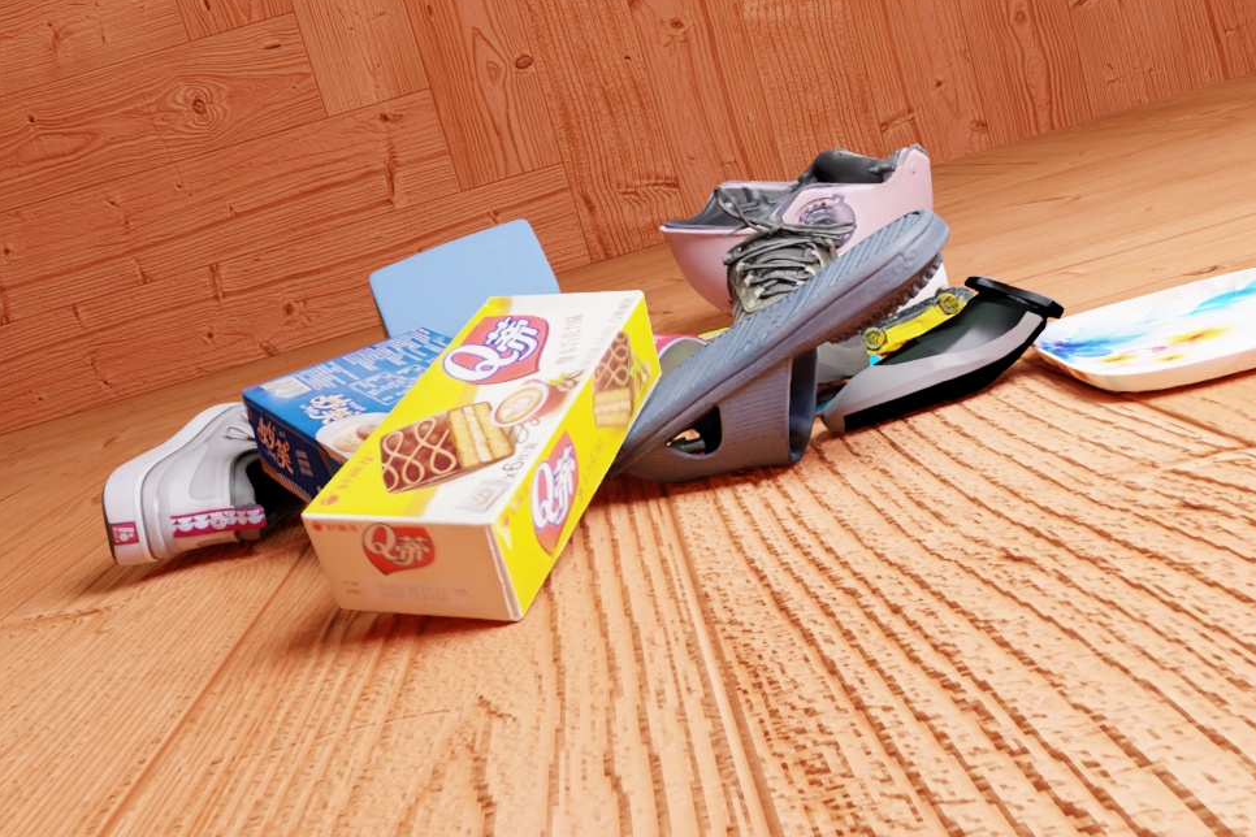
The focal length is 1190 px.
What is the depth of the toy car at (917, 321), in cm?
92.2
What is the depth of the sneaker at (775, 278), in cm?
85.0
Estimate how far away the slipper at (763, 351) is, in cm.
68.9
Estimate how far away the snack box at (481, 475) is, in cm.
66.1
